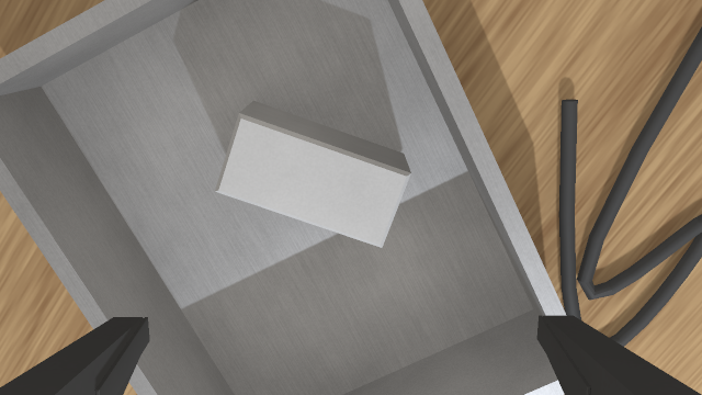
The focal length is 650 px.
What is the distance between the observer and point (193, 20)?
0.698 ft

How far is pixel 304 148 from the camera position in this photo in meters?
0.192

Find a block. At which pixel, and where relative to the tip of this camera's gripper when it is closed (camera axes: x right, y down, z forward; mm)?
[314, 173], offset (-10, -31, 74)

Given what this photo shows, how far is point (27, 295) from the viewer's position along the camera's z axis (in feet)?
0.795

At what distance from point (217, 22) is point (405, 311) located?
0.396 feet

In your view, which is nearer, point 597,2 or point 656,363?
point 597,2

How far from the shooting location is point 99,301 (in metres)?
0.193

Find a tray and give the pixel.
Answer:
(248,274)

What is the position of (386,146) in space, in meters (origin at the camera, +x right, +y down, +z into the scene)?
(0.012, -0.017, 0.224)

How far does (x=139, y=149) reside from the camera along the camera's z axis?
0.736 ft

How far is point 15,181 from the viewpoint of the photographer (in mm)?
181

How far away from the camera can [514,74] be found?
0.220 metres

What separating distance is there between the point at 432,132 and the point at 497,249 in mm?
49

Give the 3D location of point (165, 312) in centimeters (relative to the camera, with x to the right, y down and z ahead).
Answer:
(-6.5, 4.0, 22.8)

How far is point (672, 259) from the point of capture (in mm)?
238

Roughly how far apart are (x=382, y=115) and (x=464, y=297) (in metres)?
0.074

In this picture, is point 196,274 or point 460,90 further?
point 196,274

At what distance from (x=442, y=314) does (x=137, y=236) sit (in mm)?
114

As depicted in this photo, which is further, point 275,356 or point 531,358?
point 275,356
